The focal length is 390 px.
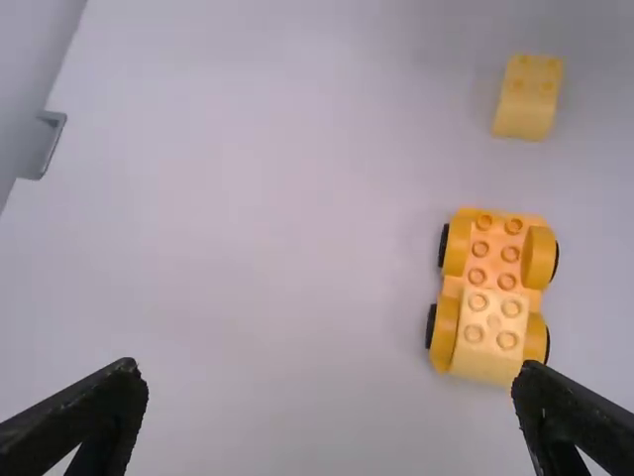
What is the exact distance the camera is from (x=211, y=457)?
0.819 ft

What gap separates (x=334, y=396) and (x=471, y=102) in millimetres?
213

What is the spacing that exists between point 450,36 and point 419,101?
0.06 m

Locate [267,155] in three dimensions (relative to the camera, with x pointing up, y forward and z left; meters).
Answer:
(0.064, 0.288, 0.043)

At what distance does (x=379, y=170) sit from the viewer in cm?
26.5

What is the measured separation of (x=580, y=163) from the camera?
0.24m

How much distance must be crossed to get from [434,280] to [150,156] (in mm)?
242

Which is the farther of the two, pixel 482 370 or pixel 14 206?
pixel 14 206

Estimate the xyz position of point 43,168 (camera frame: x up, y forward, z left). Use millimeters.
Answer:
(66, 340, 251)

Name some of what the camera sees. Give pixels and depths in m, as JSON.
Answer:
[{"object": "light-yellow block", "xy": [492, 332], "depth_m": 0.193}]

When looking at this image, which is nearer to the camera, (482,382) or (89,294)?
(482,382)

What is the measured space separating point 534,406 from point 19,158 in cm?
45.3

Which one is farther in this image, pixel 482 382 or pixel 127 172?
pixel 127 172

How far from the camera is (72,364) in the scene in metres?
0.29

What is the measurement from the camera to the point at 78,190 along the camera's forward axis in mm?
324

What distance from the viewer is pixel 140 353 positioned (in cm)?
27.8

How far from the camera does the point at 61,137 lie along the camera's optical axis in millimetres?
343

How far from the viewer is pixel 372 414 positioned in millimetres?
233
